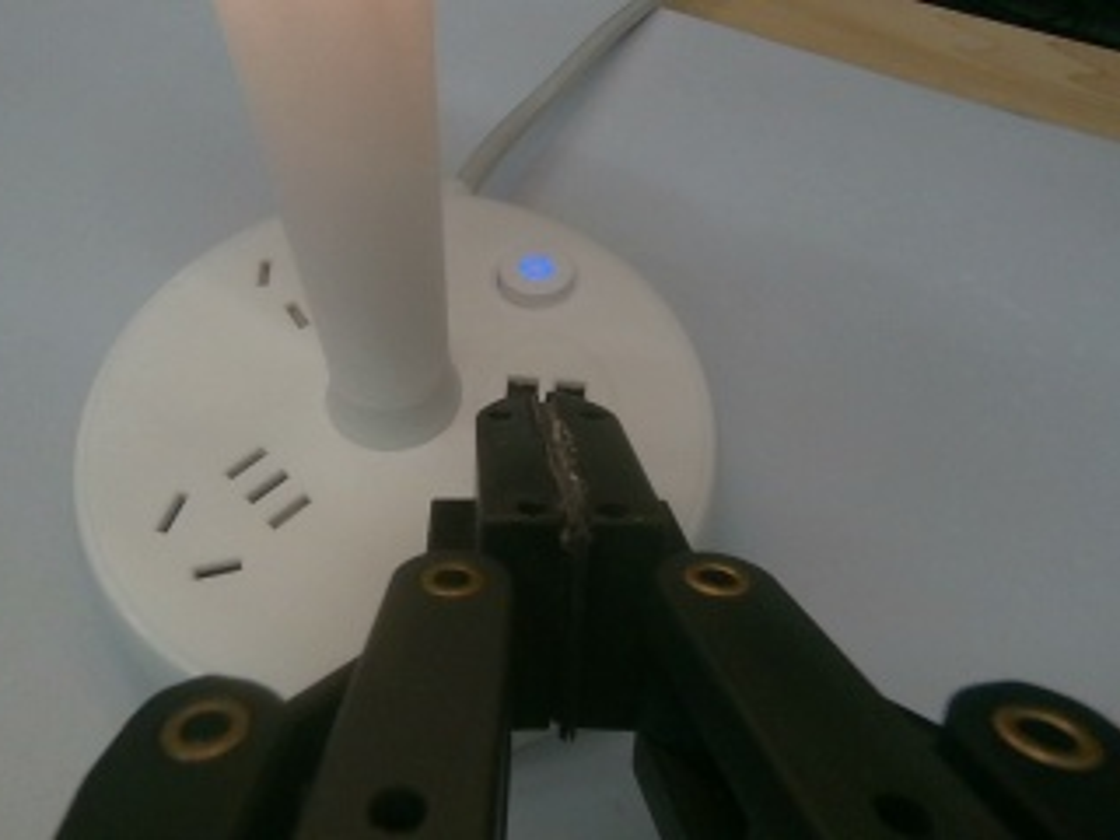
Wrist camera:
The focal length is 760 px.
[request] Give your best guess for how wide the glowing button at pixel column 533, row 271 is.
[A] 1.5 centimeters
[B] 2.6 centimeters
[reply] A
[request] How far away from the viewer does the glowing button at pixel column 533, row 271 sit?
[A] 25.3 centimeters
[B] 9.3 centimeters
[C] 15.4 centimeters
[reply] C
